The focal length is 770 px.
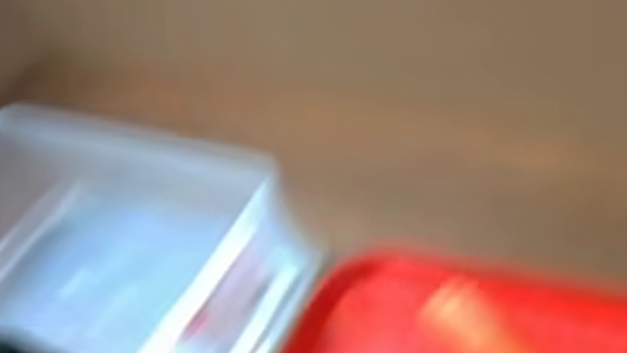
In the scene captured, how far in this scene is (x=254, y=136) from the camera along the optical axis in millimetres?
771

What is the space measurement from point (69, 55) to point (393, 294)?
58.2 centimetres

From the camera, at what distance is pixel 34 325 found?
0.69 meters

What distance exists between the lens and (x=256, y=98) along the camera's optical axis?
81.1 centimetres

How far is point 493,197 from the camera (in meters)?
0.61

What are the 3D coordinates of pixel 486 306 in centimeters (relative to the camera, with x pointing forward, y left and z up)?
(53.9, -12.5, -9.4)

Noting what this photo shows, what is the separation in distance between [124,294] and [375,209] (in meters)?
0.22

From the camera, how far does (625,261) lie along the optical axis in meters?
0.52

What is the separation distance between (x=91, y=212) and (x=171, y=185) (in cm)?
14.0

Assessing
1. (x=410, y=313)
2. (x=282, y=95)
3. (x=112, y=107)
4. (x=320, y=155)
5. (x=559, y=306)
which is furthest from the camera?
(x=112, y=107)

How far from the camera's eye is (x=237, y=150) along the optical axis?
76.5 cm

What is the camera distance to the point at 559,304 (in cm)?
51.5

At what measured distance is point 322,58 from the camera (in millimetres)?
730

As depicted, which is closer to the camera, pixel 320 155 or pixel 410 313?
pixel 410 313

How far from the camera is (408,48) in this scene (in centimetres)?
65.6

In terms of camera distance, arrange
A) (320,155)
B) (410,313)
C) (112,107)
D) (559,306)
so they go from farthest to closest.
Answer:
(112,107)
(320,155)
(410,313)
(559,306)

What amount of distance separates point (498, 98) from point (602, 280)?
7.42 inches

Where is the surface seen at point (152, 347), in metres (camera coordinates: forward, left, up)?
(0.500, 0.097, -0.107)

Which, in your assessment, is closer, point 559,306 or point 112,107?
point 559,306

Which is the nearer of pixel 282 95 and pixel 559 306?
pixel 559 306

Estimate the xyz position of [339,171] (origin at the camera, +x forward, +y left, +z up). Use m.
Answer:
(0.695, -0.026, 0.003)

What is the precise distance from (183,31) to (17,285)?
0.29 meters

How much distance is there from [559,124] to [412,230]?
151mm
